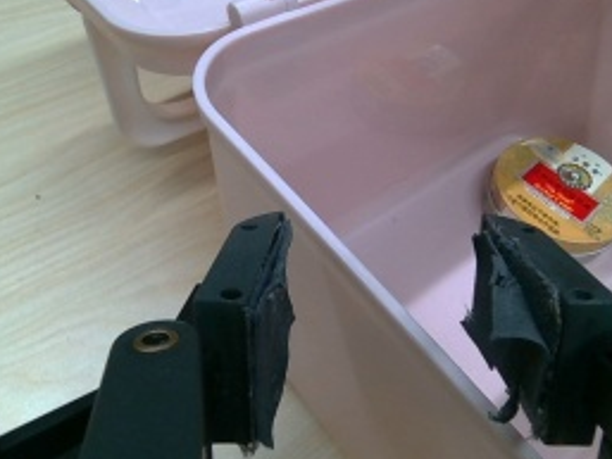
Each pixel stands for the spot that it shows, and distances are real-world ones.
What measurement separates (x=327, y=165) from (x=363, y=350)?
0.405 feet

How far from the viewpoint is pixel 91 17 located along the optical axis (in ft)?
0.62

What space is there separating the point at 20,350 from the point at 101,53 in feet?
0.42

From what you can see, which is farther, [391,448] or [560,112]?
[560,112]

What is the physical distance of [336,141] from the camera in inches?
8.30

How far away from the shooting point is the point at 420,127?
0.24m

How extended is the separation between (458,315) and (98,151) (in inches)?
8.14

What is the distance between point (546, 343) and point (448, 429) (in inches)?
0.96

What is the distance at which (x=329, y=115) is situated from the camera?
198 mm

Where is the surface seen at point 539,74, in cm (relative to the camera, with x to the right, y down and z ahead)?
(12.4, -8.2, 26.5)

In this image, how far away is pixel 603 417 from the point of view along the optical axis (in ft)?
0.23

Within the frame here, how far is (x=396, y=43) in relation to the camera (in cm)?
19.2

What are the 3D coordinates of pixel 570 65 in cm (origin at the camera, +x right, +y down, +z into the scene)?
(13.7, -8.5, 25.8)

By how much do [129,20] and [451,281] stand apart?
0.17 meters

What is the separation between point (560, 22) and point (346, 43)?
133 mm

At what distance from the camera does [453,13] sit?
0.654ft

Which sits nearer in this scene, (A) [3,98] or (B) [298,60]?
(B) [298,60]

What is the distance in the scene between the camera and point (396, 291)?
0.791 ft

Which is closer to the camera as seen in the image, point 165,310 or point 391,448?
point 391,448

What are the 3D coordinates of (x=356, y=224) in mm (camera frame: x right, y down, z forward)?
(26, -2, 261)

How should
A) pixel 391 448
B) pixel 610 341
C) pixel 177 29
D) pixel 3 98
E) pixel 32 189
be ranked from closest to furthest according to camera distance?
pixel 610 341 → pixel 391 448 → pixel 177 29 → pixel 32 189 → pixel 3 98

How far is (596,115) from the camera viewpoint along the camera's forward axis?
26.6cm

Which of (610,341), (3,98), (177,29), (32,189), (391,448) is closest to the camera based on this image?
(610,341)
